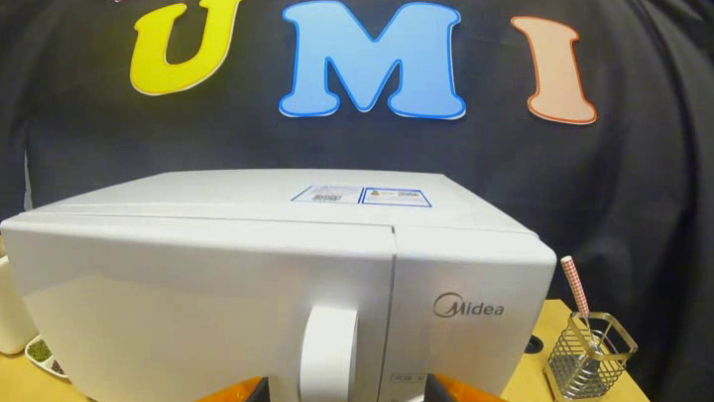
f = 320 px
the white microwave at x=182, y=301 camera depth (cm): 12.9
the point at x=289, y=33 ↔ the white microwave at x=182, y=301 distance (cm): 62.3
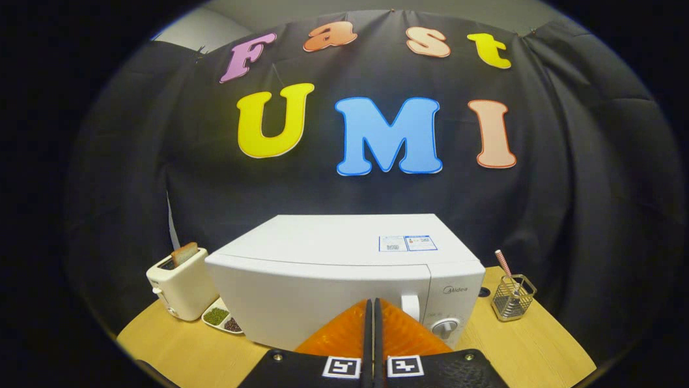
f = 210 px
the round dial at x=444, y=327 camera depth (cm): 18.0
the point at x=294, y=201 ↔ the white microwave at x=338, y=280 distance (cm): 55.1
